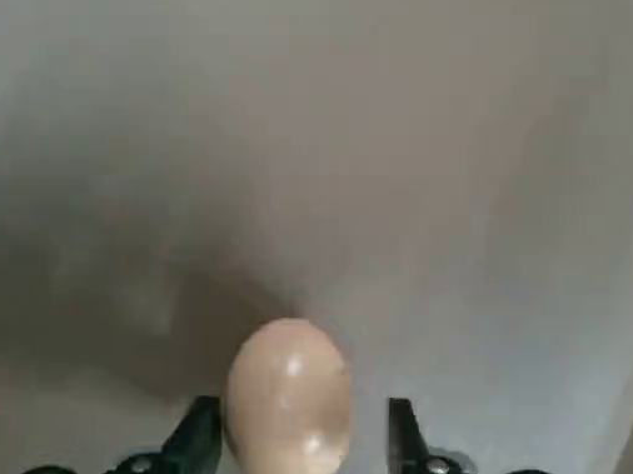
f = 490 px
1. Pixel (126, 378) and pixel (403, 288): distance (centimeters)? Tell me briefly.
Around 10.3cm.
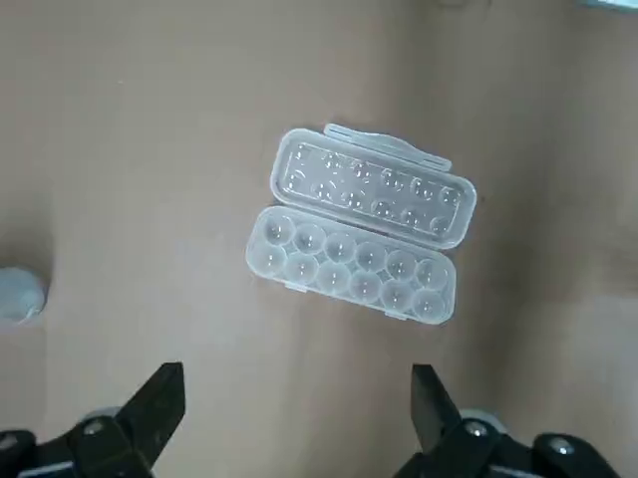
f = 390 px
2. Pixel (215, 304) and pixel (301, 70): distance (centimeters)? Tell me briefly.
Around 37.6cm.
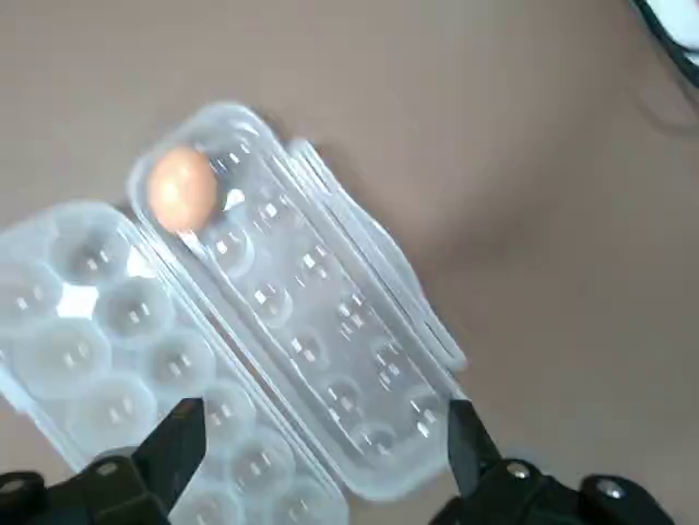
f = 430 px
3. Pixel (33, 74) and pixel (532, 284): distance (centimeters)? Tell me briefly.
Around 39.2cm.
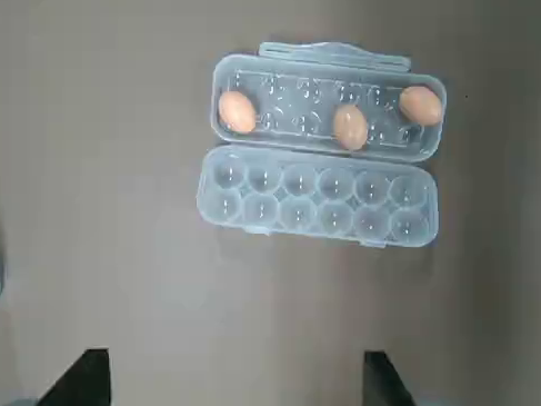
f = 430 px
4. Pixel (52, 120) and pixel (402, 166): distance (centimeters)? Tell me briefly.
Around 48.2cm.
